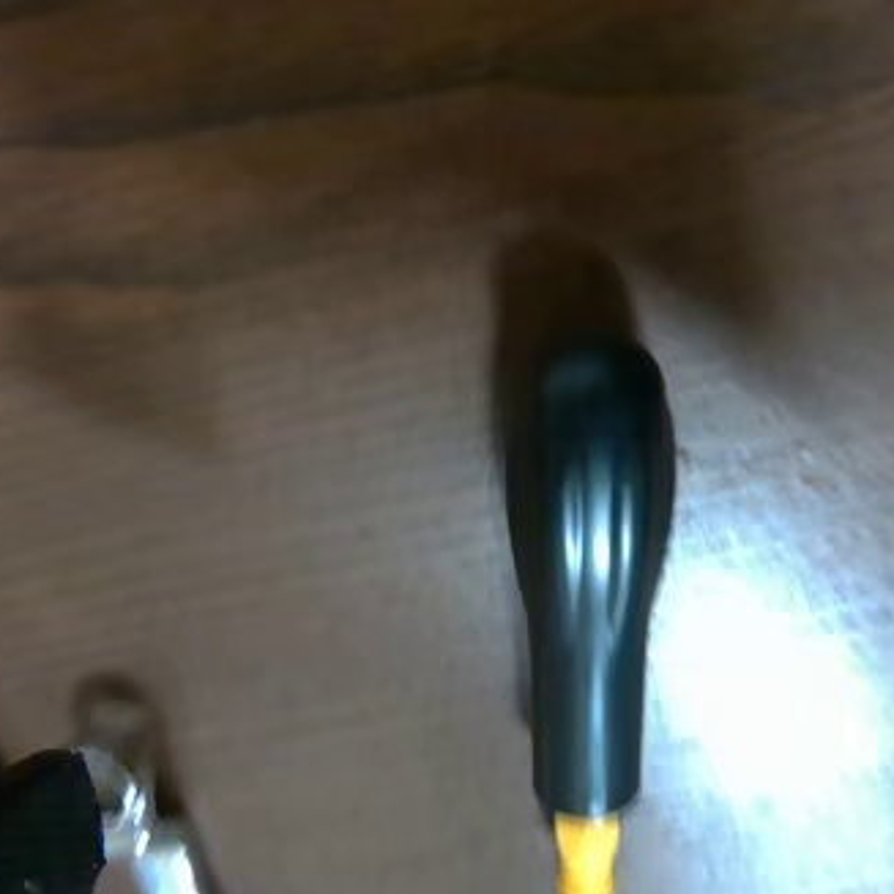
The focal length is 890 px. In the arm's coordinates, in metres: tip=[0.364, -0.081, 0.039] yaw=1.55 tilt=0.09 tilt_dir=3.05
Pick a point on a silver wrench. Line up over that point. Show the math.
Silver wrench: at (149, 835)
Where the gripper would land: (526, 650)
Error right in the picture ≈ -0.065 m
Error up in the picture ≈ -0.045 m
Picture right, in the arm's axes = (cos(yaw), sin(yaw)) = (cos(1.55), sin(1.55)) = (0.021, 1.000)
Picture up, in the arm's axes = (-sin(yaw), cos(yaw)) = (-1.000, 0.021)
Move = error right * picture right + error up * picture up = -0.065 * (0.021, 1.000) + (-0.045) * (-1.000, 0.021) = (0.044, -0.066) m
Target = tip + move = (0.364, -0.081) + (0.044, -0.066) = (0.408, -0.147) m
Distance to move = sqrt(0.044^2 + (-0.066)^2) = 0.079 m
Lined up before the move (within 0.02 m)? 0.079 >= 0.02, so no
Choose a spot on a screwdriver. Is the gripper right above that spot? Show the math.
Screwdriver: at (591, 427)
Where the gripper would land: (526, 650)
Error right in the picture ≈ 0.007 m
Error up in the picture ≈ 0.034 m
Picture right, in the arm's axes = (cos(yaw), sin(yaw)) = (cos(1.55), sin(1.55)) = (0.021, 1.000)
Picture up, in the arm's axes = (-sin(yaw), cos(yaw)) = (-1.000, 0.021)
Move = error right * picture right + error up * picture up = 0.007 * (0.021, 1.000) + 0.034 * (-1.000, 0.021) = (-0.034, 0.008) m
Target = tip + move = (0.364, -0.081) + (-0.034, 0.008) = (0.330, -0.073) m
Distance to move = sqrt((-0.034)^2 + 0.008^2) = 0.035 m
Lined up (within 0.02 m)? 0.035 >= 0.02, so no
